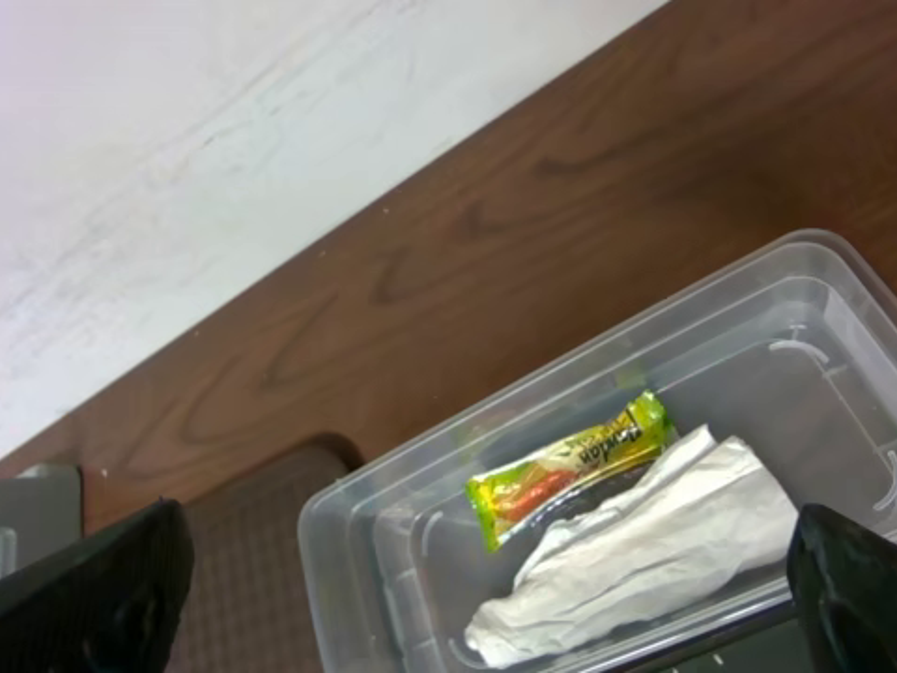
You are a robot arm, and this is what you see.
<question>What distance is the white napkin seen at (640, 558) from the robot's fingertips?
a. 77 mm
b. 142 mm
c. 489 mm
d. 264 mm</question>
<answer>d. 264 mm</answer>
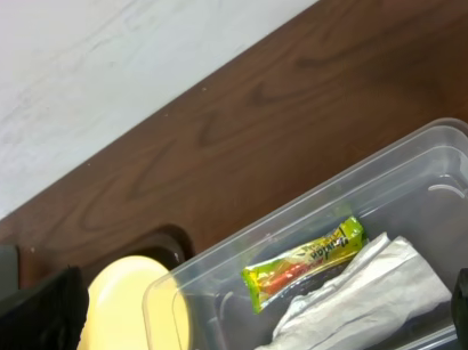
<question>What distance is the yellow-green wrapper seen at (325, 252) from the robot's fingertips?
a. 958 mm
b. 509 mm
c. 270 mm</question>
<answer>c. 270 mm</answer>
